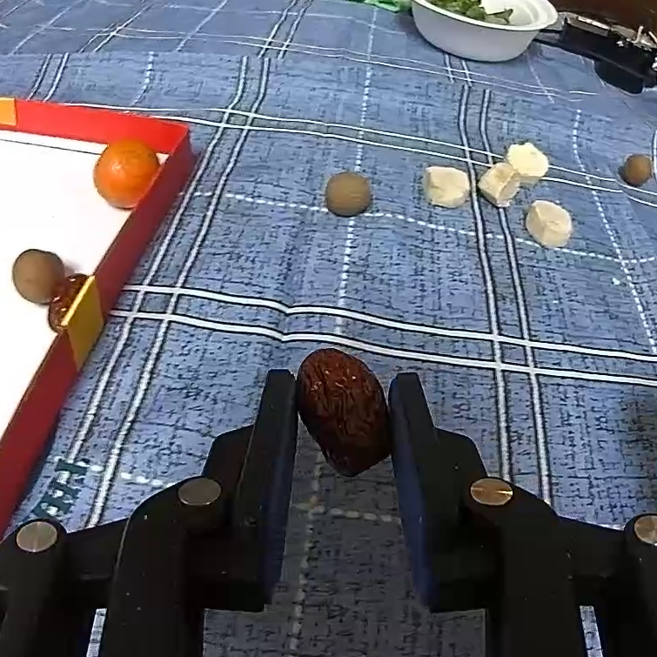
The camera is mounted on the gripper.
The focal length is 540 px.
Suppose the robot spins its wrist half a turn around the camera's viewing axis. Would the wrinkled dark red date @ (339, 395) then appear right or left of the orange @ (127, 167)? left
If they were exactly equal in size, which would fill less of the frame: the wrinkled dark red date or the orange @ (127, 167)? the orange
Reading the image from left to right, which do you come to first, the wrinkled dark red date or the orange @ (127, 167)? the orange
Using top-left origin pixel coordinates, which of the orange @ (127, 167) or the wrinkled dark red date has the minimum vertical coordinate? the orange
